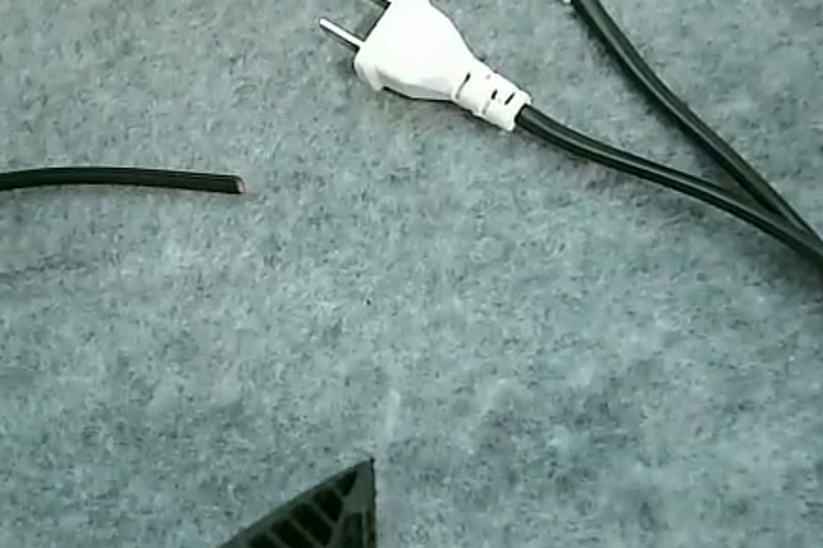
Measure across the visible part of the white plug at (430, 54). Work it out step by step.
Actual size ~ 1.9 cm
Edges: (394, 91), (457, 28)
Apparent size = sqrt((457 - 394)**2 + (91 - 28)**2) = 89 px
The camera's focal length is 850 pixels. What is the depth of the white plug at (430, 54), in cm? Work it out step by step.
Depth = focal length * actual size / apparent size = 850 * 1.9 / 89 = 18.1 cm
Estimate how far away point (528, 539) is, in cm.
17.6
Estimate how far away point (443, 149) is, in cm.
19.7
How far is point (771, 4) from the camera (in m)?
0.188
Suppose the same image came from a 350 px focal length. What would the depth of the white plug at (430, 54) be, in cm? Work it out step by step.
Depth = focal length * actual size / apparent size = 350 * 1.9 / 89 = 7.5 cm
